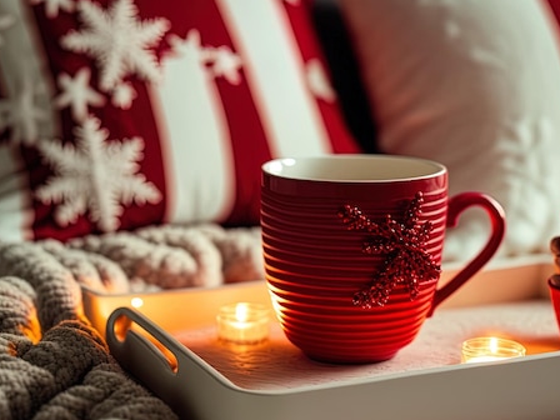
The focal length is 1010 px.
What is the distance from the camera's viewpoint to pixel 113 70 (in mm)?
1171

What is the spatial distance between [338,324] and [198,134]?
0.49m

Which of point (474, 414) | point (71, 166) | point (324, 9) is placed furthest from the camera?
point (324, 9)

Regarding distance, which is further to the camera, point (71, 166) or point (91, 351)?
point (71, 166)

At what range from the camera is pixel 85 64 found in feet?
3.82

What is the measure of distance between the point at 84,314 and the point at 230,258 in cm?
19

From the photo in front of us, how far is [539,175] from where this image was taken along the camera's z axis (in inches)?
48.8

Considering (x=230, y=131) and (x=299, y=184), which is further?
(x=230, y=131)

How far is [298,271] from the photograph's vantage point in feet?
2.46

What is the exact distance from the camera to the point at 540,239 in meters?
1.23

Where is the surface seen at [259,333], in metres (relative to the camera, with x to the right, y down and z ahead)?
(-0.02, 0.10, 0.83)

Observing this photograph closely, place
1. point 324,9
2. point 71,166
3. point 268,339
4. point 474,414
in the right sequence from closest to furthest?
point 474,414
point 268,339
point 71,166
point 324,9

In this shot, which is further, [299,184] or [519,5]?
[519,5]

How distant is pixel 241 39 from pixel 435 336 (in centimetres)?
53

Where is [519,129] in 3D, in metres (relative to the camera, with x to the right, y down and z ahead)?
(0.30, -0.10, 1.24)

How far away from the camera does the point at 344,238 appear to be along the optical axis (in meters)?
0.72

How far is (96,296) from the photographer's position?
2.87ft

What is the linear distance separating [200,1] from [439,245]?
0.59 meters

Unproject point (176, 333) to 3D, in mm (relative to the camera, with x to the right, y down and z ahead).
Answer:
(-89, 107, 881)

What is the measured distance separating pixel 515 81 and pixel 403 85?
148 millimetres

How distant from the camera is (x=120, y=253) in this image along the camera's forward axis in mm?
998

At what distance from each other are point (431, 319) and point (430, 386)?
0.25 meters

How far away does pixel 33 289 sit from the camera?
881mm
